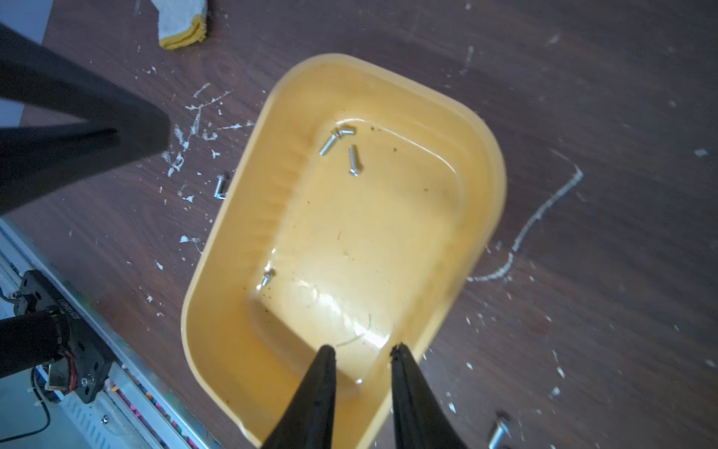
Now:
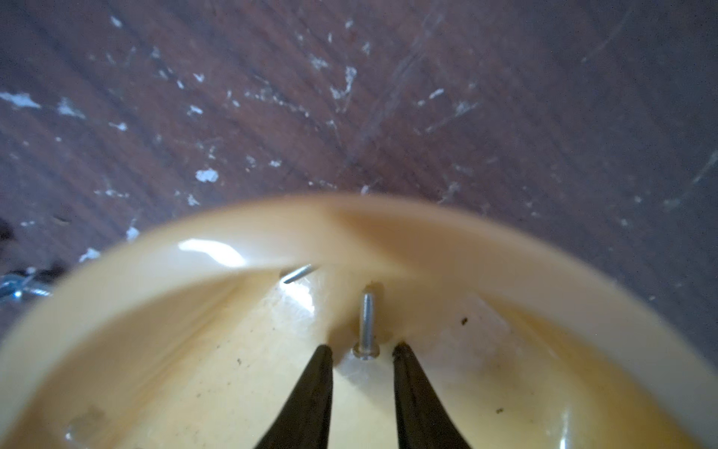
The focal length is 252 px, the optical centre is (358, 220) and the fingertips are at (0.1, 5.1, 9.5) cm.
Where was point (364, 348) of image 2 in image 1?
[352, 170]
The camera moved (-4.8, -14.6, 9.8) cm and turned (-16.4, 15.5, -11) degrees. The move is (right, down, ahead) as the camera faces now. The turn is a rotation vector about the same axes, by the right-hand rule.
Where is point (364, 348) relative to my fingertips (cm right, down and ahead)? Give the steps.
In image 1: (352, 170)
Lens distortion: small
With the camera's turn undone = (352, 170) rotated by (16.4, -15.5, 11) degrees = (296, 77)
Shift in y = 77 - 348 = -271 px
Pixels from centre = 77 - 220 = -143 px
Depth = (focal length * move down - pixels from centre * move ahead) / shift = (252 * (-14.6) - (-143) * 9.8) / (-271) = (-3679.2 - (-1401.4)) / (-271) = -2277.8 / (-271) = 8.4 cm
Right of the camera: about 0.2 cm
Down from the camera: about 4.0 cm
From the fingertips = (right, down, depth) - fingertips = (0.2, 4.0, 8.4) - (0.1, 5.1, 9.5) = (0.1, -1.1, -1.1) cm
Would the fingertips close on that exact spot? maybe
